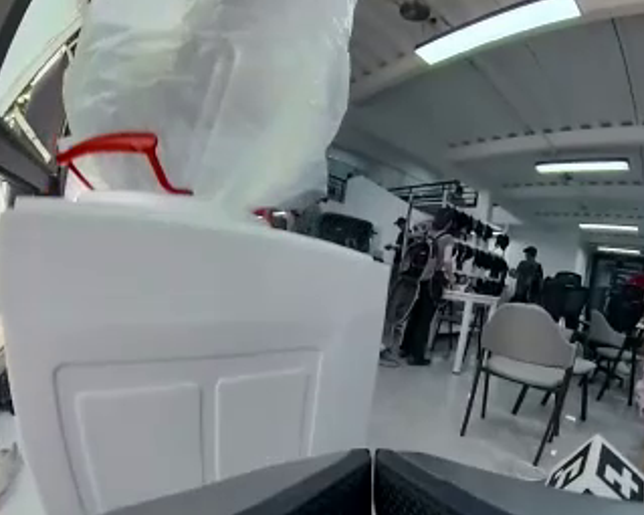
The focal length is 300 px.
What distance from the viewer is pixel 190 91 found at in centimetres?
20.5

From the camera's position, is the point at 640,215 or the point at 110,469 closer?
the point at 110,469

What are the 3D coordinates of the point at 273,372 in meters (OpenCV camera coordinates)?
(-0.035, 0.079, 0.204)

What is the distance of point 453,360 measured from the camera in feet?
9.427

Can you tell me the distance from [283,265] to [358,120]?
12.836ft

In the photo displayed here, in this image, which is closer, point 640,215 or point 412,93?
point 412,93

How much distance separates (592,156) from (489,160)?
1.350 m

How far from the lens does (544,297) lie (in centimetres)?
272.2

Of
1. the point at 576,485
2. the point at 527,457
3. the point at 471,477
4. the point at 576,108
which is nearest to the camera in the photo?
the point at 471,477

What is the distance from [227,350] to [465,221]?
4024 millimetres

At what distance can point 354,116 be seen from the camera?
368.4 centimetres

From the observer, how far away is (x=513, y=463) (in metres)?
1.111

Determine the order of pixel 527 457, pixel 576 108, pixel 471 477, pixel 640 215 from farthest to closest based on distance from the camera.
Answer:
pixel 640 215, pixel 576 108, pixel 527 457, pixel 471 477

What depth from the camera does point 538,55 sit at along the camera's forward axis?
6.514 feet

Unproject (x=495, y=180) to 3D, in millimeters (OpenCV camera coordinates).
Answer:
(2668, -1275, 4313)

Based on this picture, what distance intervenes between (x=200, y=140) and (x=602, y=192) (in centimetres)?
533.9

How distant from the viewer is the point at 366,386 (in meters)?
0.263

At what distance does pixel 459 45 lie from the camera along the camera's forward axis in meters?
1.834

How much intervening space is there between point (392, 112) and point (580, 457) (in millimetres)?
3901

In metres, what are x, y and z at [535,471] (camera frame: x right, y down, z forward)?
(1.008, 1.012, 1.023)

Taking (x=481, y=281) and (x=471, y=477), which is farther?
(x=481, y=281)

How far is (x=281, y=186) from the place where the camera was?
0.286 meters

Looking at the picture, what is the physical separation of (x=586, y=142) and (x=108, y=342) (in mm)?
4116
